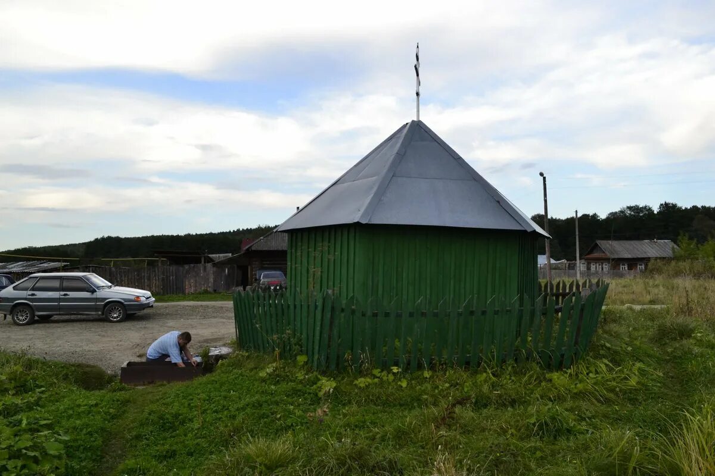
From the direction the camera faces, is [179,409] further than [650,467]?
Yes

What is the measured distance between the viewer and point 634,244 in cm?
7212

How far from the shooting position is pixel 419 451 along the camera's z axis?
521 cm

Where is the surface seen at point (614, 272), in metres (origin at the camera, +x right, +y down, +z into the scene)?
(23.28, 3.16, 51.28)

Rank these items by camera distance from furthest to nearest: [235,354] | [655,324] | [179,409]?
[655,324], [235,354], [179,409]

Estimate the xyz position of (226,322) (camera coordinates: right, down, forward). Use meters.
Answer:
(-3.94, 2.55, 16.95)

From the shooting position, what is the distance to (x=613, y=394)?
7004 millimetres

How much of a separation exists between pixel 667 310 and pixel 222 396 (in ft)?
39.9

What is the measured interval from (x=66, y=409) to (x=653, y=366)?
7.86 metres

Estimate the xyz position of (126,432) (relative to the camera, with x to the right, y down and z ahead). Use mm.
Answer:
(-2529, 2125, 6172)

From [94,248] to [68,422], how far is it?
231 ft

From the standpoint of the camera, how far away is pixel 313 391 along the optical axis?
6.97 meters

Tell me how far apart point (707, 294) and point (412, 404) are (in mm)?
13717

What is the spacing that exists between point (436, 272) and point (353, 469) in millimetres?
4733

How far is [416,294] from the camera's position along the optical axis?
902 cm

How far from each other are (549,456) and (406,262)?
4218 millimetres

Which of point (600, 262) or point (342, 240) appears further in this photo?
point (600, 262)

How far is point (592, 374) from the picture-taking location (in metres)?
7.38

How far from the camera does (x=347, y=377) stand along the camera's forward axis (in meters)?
7.35

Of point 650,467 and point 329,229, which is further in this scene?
point 329,229

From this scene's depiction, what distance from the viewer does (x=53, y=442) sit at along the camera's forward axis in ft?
16.3

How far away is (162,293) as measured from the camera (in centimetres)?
3005

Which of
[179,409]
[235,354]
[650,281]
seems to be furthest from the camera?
[650,281]
